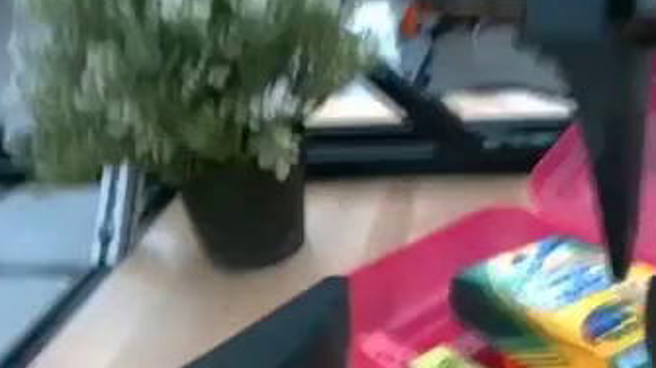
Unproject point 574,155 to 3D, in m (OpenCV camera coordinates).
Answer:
(0.146, -0.017, 0.359)

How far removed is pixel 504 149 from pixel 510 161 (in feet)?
0.033

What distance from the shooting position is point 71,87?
0.312m

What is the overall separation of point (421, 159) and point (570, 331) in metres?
0.255

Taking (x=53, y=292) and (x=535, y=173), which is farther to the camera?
(x=53, y=292)

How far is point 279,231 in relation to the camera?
39.0cm

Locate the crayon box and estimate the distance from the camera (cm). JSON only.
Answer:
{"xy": [561, 323], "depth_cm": 23.6}

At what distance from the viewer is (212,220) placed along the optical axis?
38.0cm

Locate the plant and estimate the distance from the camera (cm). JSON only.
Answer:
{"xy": [188, 51], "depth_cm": 30.2}

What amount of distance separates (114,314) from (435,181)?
0.760 ft

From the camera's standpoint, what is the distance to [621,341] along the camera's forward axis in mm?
220

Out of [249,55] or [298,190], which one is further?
[298,190]

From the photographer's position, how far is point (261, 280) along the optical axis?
390mm

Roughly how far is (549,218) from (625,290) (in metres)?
0.089

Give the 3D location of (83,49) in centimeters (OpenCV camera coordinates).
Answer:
(-10.9, -6.1, 30.9)

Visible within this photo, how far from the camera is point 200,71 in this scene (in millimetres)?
301

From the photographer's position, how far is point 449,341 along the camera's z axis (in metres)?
0.310

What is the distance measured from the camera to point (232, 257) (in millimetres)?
398

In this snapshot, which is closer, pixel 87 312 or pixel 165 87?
pixel 165 87
